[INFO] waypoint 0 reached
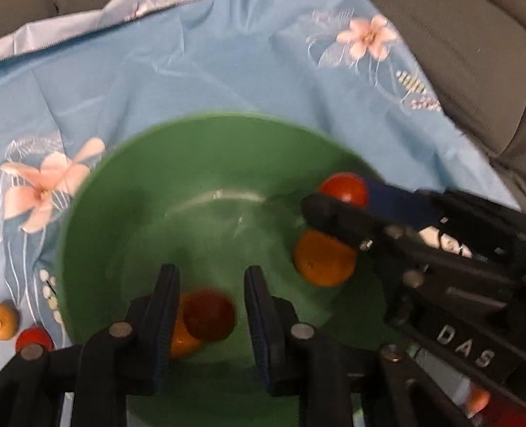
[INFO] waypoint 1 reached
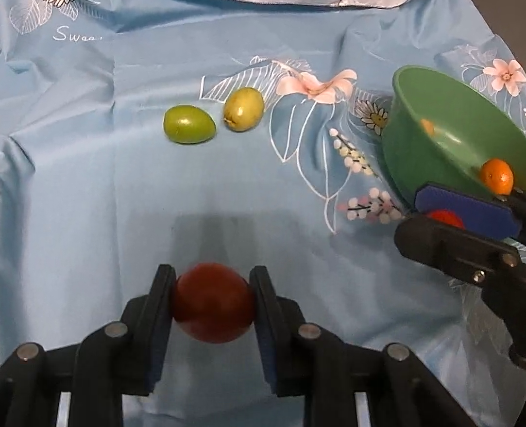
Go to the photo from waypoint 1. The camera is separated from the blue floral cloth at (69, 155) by 22 cm.
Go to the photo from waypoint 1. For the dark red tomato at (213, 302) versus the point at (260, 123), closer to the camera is the dark red tomato at (213, 302).
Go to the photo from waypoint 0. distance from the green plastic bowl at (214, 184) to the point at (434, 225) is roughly 17 cm
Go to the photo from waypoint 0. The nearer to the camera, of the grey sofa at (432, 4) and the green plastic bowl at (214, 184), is the green plastic bowl.
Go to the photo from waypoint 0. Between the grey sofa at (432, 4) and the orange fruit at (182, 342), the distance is 75 cm.
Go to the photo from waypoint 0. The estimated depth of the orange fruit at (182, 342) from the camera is 14 cm.
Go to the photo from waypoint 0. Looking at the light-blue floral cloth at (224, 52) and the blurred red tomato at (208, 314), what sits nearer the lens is the blurred red tomato.
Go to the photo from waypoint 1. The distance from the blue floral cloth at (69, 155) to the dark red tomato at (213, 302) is 22 cm.
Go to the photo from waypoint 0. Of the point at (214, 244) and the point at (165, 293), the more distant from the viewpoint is the point at (214, 244).
